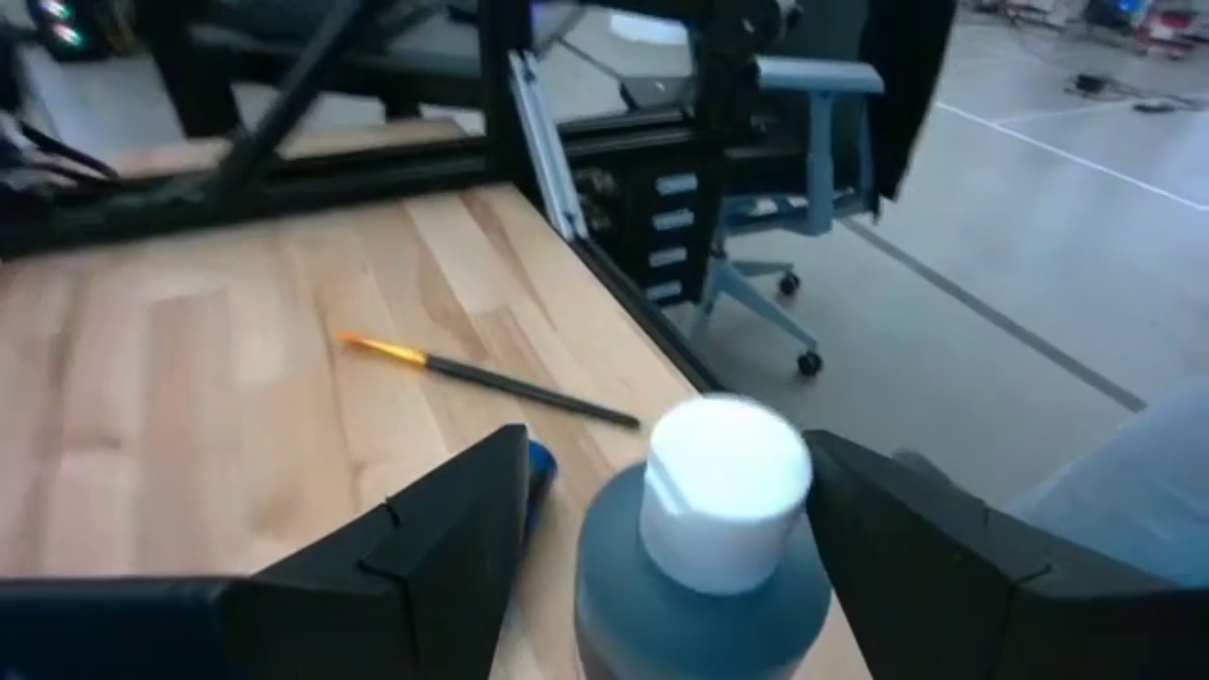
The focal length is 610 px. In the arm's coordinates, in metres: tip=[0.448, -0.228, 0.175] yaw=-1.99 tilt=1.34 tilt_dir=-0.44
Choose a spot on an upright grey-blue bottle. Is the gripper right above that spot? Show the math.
Upright grey-blue bottle: at (703, 556)
Spot straight below the gripper: (666, 452)
Gap right in the image ≈ 0.005 m
Gap up in the image ≈ -0.018 m
Image right, in the arm's axes = (cos(yaw), sin(yaw)) = (cos(-1.99), sin(-1.99)) = (-0.407, -0.913)
Image up, in the arm's axes = (-sin(yaw), cos(yaw)) = (0.913, -0.407)
Move = gap right × image right + gap up × image up = 0.005 × (-0.407, -0.913) + (-0.018) × (0.913, -0.407) = (-0.018, 0.003) m
Goal = tip + move = (0.448, -0.228) + (-0.018, 0.003) = (0.430, -0.225) m
Length of the move = √((-0.018)² + 0.003²) = 0.018 m
Lined up (within 0.02 m)? 0.018 < 0.02, so yes
